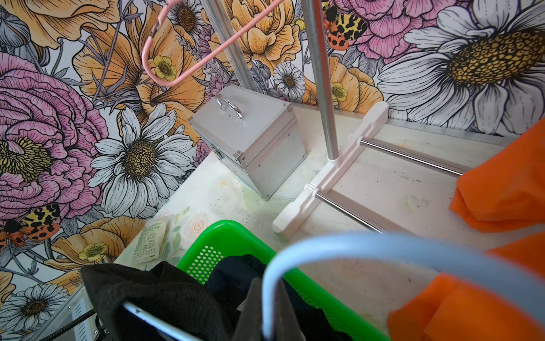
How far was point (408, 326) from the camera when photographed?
251 mm

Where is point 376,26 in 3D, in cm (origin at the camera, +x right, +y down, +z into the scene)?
(21.4, -27.7, 37.4)

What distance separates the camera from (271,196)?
483mm

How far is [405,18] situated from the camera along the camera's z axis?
1.120ft

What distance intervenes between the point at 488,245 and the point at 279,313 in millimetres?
405

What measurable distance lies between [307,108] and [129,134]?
1.738ft

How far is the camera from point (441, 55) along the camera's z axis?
1.137 ft

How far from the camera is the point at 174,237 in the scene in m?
0.527

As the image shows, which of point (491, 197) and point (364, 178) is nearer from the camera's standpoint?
point (491, 197)

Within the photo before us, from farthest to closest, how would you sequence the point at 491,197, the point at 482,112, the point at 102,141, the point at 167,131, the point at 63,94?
1. the point at 167,131
2. the point at 102,141
3. the point at 63,94
4. the point at 482,112
5. the point at 491,197

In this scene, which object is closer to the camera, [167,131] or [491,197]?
[491,197]

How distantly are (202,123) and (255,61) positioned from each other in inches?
13.09

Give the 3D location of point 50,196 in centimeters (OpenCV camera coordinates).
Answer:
(-51.9, 4.0, 45.6)

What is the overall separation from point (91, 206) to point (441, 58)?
2.828 feet

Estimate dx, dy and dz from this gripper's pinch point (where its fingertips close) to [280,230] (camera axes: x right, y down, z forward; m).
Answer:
(0.024, 0.046, 0.286)

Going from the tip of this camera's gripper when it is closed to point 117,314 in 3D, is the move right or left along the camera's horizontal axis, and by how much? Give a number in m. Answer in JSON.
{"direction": "left", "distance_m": 0.109}

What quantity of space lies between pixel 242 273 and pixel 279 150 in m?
0.240

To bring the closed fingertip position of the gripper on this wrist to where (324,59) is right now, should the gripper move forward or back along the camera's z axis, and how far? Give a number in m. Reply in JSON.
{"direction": "forward", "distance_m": 0.166}

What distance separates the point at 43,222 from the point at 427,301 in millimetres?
787

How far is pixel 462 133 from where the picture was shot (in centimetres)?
40.6

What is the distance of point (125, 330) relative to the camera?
139 millimetres

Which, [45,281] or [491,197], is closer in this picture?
[491,197]

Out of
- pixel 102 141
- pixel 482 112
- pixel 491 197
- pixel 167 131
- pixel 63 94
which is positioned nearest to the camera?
pixel 491 197

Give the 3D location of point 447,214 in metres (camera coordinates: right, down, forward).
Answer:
(0.313, 0.059, 0.331)

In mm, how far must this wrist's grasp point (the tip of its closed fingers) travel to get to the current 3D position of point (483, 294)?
273

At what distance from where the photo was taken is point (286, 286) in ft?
1.037

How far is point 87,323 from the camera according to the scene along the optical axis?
0.481 metres
